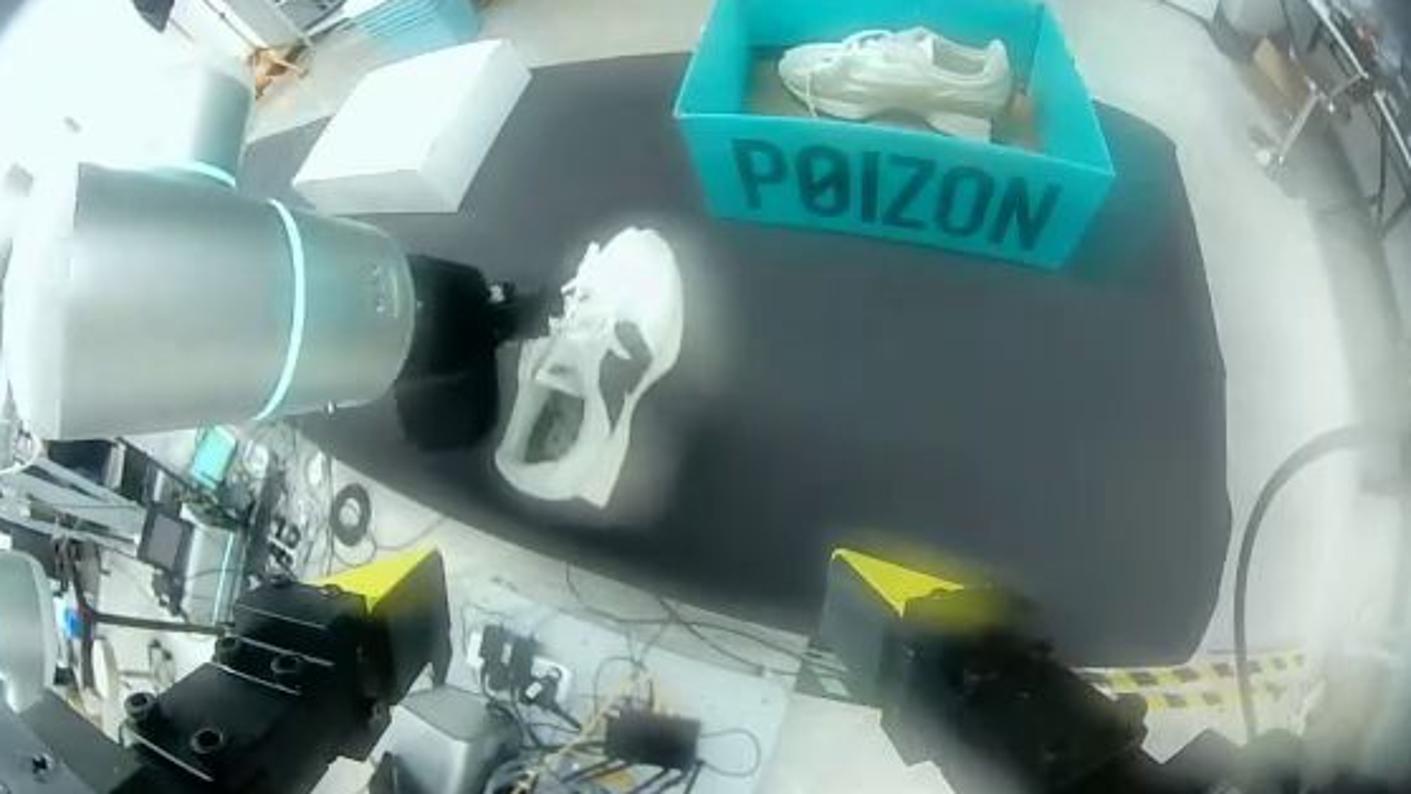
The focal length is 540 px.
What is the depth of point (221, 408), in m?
0.156
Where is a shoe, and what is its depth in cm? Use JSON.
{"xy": [613, 345], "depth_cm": 48.2}
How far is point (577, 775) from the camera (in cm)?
92.0
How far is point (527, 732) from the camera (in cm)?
101.6
